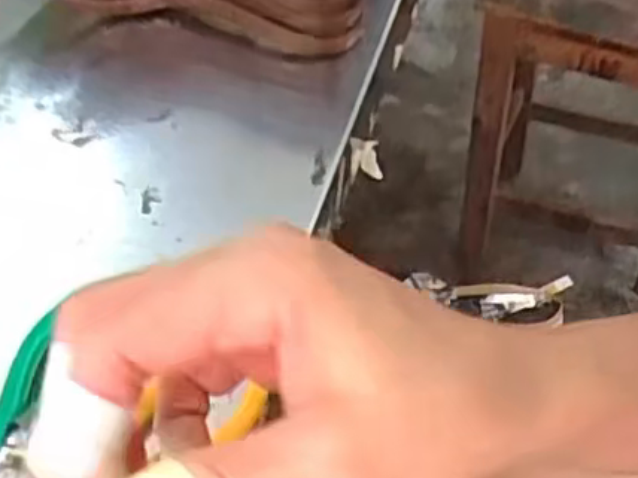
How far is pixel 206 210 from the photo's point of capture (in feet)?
1.543

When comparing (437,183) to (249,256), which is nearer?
(249,256)

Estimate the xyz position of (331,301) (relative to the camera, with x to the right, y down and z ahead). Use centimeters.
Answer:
(0.3, 1.5, 20.1)

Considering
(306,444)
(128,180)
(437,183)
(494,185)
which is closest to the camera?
(306,444)

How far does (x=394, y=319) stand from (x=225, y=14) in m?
0.391

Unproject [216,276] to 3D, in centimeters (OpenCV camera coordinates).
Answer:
(-2.2, 0.9, 20.1)

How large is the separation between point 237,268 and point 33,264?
27.5 centimetres

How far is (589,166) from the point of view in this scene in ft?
5.135

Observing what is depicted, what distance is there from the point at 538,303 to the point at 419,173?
13.13 inches

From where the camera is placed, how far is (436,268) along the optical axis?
1.371 metres

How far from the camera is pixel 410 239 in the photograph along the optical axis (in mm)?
1427

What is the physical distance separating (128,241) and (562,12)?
0.717 m

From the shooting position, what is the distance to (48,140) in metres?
0.515

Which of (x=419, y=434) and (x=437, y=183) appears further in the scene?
(x=437, y=183)

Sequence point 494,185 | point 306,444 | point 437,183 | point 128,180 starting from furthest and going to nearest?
point 437,183 > point 494,185 > point 128,180 > point 306,444

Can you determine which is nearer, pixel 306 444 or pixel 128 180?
pixel 306 444

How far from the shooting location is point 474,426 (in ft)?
0.670

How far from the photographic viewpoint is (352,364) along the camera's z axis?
19.8cm

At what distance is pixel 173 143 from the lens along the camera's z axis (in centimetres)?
50.4

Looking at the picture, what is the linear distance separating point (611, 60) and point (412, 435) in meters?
0.879

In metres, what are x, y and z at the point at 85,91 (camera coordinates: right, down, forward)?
(-0.126, -0.079, 0.542)

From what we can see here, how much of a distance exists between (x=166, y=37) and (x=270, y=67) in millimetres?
66

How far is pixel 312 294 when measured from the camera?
20.1cm
